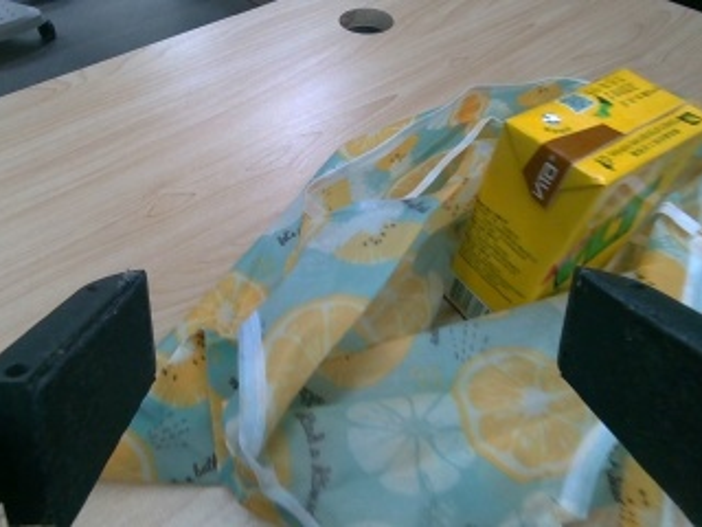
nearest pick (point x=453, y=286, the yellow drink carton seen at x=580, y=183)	The yellow drink carton seen at x=580, y=183
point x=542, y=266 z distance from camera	17.8 centimeters
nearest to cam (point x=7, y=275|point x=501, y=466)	Point x=501, y=466
